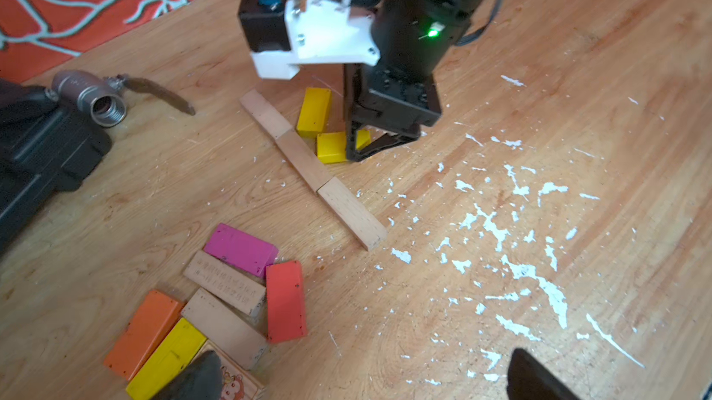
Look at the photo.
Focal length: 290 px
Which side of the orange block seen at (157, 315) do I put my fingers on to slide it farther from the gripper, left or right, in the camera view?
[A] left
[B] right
[B]

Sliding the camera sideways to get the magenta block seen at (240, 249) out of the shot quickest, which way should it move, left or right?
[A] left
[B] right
[B]

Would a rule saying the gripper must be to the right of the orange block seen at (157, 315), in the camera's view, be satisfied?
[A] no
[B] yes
[B]

